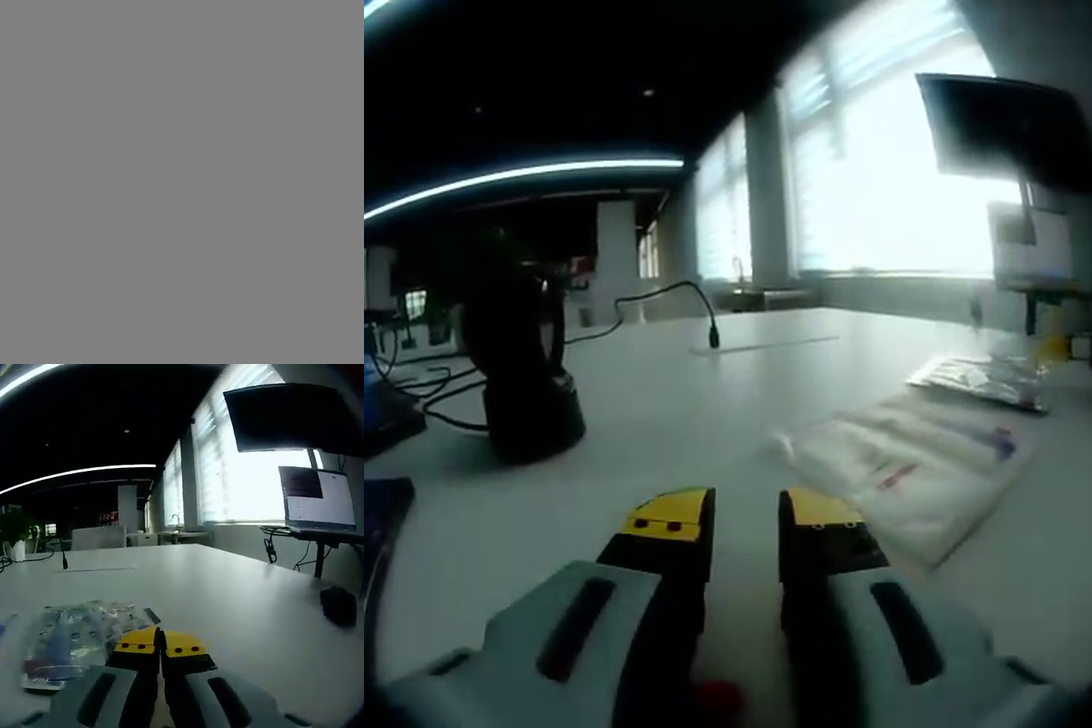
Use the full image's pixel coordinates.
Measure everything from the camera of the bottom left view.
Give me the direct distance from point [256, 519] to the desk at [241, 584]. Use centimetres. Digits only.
104.1
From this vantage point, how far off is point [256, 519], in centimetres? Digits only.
118.6
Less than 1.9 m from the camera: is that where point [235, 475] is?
Yes.
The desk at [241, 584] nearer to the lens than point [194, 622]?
No.
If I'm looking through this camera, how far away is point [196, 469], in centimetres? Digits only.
206.3
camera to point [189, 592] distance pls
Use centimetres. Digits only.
28.3
